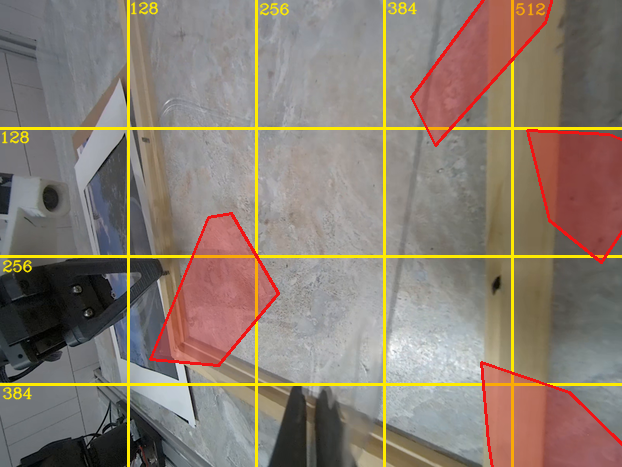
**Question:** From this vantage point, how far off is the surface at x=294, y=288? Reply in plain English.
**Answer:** Around 193 mm.

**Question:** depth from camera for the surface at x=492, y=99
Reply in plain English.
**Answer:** The surface at x=492, y=99 sits about 105 mm away.

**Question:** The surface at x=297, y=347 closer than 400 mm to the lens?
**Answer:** yes

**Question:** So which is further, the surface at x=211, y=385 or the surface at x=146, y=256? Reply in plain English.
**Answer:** The surface at x=146, y=256 is the farther one.

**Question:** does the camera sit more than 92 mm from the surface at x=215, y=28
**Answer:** yes

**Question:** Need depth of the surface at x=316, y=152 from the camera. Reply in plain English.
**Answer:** Maybe 170 mm.

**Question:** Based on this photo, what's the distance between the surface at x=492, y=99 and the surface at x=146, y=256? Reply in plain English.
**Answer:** approx 398 mm

